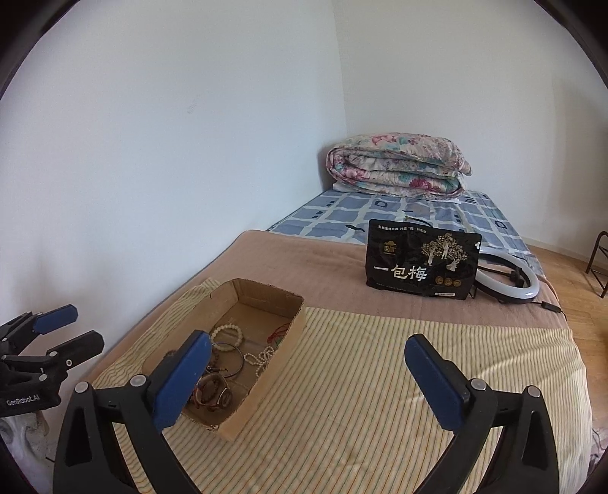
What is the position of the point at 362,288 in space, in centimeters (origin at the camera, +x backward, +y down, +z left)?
(-49.0, 5.4, -12.2)

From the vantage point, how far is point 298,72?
806 mm

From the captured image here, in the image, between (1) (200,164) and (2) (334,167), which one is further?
(2) (334,167)

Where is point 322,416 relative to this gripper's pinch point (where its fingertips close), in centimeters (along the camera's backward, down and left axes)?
(-13.3, 16.5, -2.1)

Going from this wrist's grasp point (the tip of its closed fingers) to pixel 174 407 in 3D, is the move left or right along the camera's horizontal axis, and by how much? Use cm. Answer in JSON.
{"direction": "left", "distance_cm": 5.2}

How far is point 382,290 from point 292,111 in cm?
83.4

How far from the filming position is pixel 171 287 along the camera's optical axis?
53.2 centimetres

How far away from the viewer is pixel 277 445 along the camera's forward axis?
229mm

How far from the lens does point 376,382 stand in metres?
0.296

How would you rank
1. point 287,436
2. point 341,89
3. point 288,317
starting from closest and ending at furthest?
point 287,436, point 288,317, point 341,89

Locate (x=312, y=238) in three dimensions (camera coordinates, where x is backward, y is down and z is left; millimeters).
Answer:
(-706, -76, -21)

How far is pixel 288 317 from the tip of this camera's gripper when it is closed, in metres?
0.301

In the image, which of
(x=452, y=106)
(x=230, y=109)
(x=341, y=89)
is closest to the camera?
(x=230, y=109)

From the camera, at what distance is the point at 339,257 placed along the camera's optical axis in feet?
1.979

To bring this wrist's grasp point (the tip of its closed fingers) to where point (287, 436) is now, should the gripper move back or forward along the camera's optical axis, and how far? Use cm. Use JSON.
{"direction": "forward", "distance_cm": 11.0}

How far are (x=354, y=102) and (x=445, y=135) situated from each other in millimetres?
653

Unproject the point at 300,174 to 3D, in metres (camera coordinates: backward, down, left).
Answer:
(-1.016, -0.408, 0.024)

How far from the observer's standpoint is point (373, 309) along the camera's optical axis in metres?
0.432

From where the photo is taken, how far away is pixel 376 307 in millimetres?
434

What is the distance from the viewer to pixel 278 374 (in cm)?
32.6

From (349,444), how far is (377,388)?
9.3 cm

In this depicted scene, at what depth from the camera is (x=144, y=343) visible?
37.7cm

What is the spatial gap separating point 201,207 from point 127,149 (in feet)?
0.887

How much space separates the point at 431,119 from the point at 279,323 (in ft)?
5.050

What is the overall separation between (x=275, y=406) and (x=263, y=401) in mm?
20

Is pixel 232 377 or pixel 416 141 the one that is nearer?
pixel 232 377

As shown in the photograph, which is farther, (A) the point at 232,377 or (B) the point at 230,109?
(B) the point at 230,109
